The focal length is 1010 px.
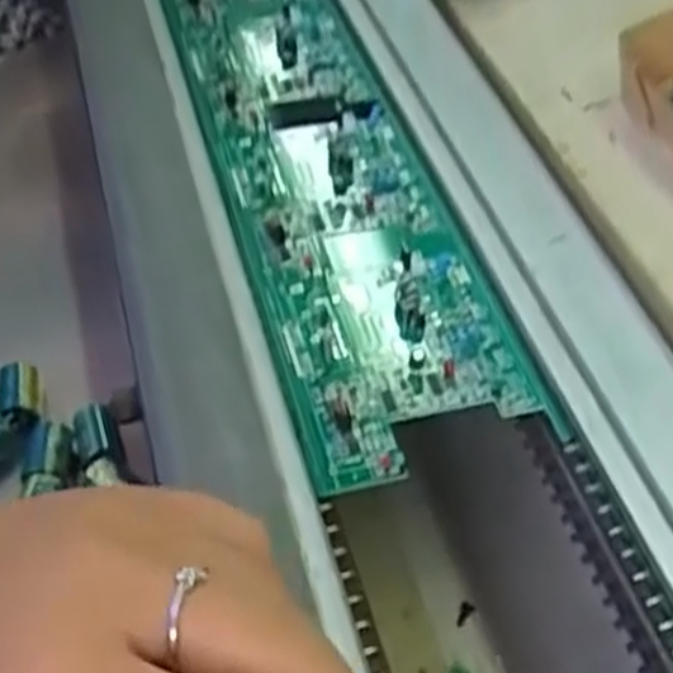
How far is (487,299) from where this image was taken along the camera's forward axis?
1.397ft

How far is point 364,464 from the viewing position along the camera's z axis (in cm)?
36.1

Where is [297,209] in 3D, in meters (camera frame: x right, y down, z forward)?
(-0.018, -0.059, 0.473)

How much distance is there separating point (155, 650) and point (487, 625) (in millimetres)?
284

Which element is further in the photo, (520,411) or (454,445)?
(454,445)

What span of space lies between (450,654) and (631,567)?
11.9cm

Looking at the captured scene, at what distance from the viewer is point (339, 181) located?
47.9 cm

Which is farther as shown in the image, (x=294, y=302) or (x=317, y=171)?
(x=317, y=171)

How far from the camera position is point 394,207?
0.48m

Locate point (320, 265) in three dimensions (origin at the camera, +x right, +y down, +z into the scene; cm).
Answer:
(-0.7, -3.1, 44.2)

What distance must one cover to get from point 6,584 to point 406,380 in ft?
0.73

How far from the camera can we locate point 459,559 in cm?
45.2

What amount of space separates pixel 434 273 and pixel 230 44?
0.767 ft

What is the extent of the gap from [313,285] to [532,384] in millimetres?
104

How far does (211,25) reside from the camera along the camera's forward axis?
24.49 inches

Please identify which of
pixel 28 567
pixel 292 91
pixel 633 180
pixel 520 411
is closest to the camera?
pixel 28 567

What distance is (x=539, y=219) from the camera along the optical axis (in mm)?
440

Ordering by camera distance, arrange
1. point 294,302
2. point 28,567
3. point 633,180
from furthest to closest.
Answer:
point 633,180, point 294,302, point 28,567

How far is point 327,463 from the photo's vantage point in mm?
358

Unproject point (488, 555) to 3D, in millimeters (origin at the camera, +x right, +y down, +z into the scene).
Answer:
(69, 100, 450)

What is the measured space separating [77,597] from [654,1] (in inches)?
20.40

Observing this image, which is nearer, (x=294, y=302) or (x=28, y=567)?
(x=28, y=567)

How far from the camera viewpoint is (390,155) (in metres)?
0.50
